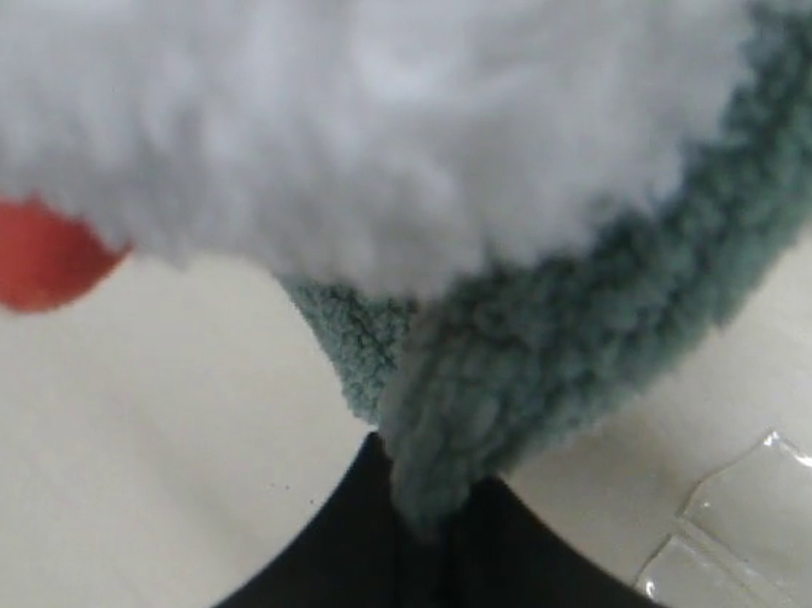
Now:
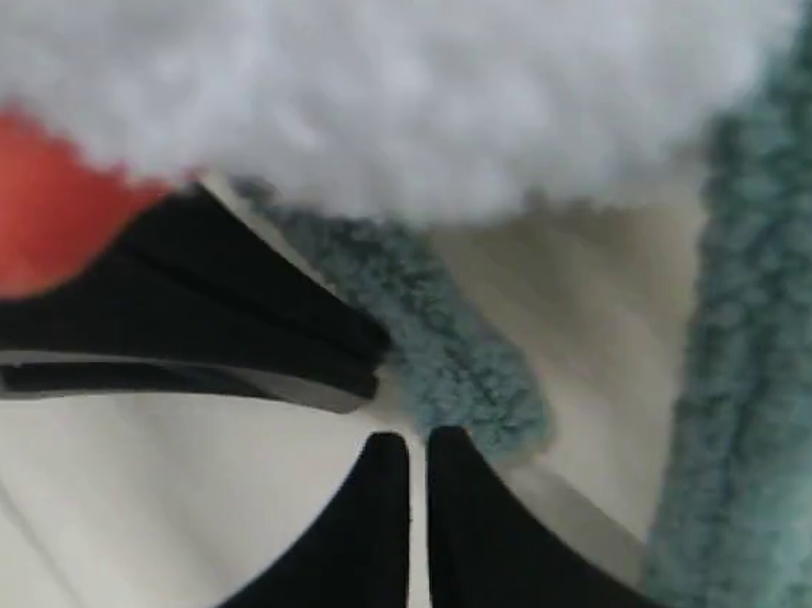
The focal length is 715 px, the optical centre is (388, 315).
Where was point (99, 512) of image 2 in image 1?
[65, 447]
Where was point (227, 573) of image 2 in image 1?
[194, 508]
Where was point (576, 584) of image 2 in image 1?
on the gripper
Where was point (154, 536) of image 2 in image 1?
[121, 471]
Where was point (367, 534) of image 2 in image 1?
on the gripper
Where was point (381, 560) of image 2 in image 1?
on the gripper
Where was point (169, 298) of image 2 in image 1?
moved
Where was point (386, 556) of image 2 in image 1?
on the gripper
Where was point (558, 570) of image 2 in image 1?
on the gripper
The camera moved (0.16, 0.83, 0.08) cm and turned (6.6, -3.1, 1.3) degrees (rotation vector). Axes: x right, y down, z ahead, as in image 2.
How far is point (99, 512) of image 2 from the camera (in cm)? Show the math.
In image 1: (65, 447)
Lens distortion: small
With the camera's turn undone = (65, 447) rotated by (-6.6, 3.1, -1.3) degrees = (106, 537)
Shift in y = 537 - 512 = 25 px
Pixels from centre = 537 - 315 = 222 px
Depth = (focal length · move down - pixels from centre · move ahead) / shift = (715 · 0.83 - 222 · 0.08) / 25 = (593.45 - 17.76) / 25 = 575.69 / 25 = 23.0 cm
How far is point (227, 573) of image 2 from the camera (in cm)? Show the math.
In image 1: (194, 508)
Lens distortion: small
With the camera's turn undone = (194, 508) rotated by (-6.6, 3.1, -1.3) degrees = (234, 600)
Shift in y = 600 - 573 = 27 px
Pixels from centre = 600 - 315 = 285 px
Depth = (focal length · move down - pixels from centre · move ahead) / shift = (715 · 0.83 - 285 · 0.08) / 27 = (593.45 - 22.8) / 27 = 570.65 / 27 = 21.1 cm
